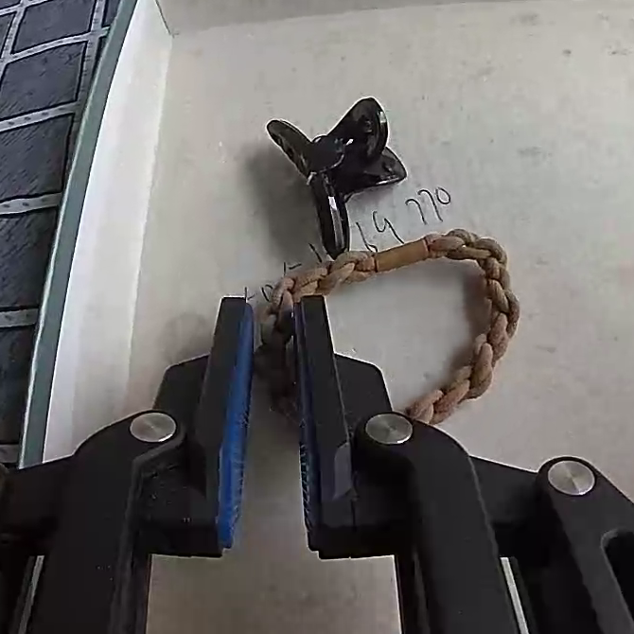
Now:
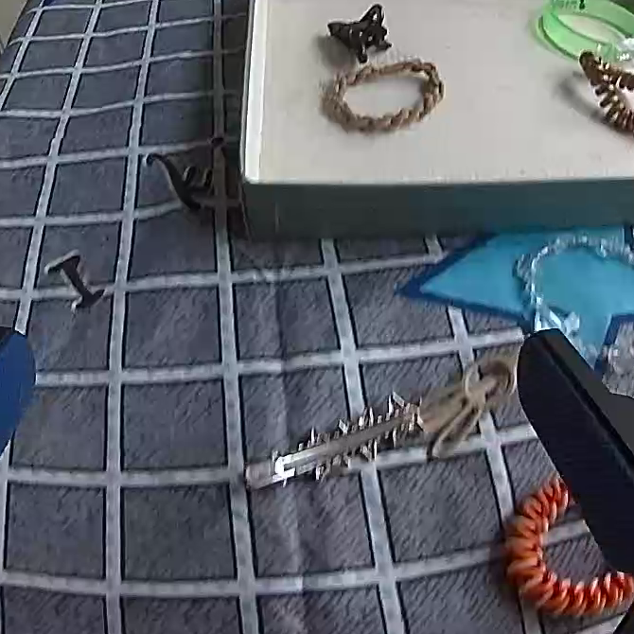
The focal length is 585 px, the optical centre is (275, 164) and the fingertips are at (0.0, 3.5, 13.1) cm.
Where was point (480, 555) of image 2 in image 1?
out of view
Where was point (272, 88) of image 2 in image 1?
[140, 304]
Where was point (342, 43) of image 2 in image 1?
[295, 178]
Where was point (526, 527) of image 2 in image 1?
out of view
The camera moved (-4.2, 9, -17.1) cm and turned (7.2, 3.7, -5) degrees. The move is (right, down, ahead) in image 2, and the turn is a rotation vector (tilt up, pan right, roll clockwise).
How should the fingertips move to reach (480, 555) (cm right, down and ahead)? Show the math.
In image 1: out of view, so can't triangulate
Depth by eye: about 14.5 cm
Right of the camera: about 6.4 cm
Down from the camera: about 12.3 cm
Offset = (right, down, depth) - fingertips = (6.4, 12.3, 14.5) - (0.0, 3.5, 13.1) = (6.4, 8.8, 1.4) cm
If I closed now, would that point be between the fingertips? no
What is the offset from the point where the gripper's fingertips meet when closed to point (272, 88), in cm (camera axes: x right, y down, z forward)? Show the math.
In image 1: (140, 304)
Lens distortion: small
Corrected for the turn = (140, 304) rotated by (-7.2, -3.7, 5) degrees = (78, 373)
Shift in y = 373 - 88 = 285 px
Pixels from centre = 373 - 164 = 209 px
Depth = (focal length * move down - pixels from centre * move ahead) / shift = (585 * 9 - 209 * (-17.1)) / 285 = (5265 - (-3573.9)) / 285 = 8838.9 / 285 = 31.0 cm
Right of the camera = (x - centre x) * depth / focal length = (272 - 275) * 31.0 / 585 = -0.2 cm
Down from the camera = (y - centre y) * depth / focal length = (88 - 164) * 31.0 / 585 = -4.0 cm
Offset = (right, down, depth) - fingertips = (-0.2, -4.0, 31.0) - (0.0, 3.5, 13.1) = (-0.2, -7.5, 17.9) cm
If I closed now, would that point be between the fingertips? no
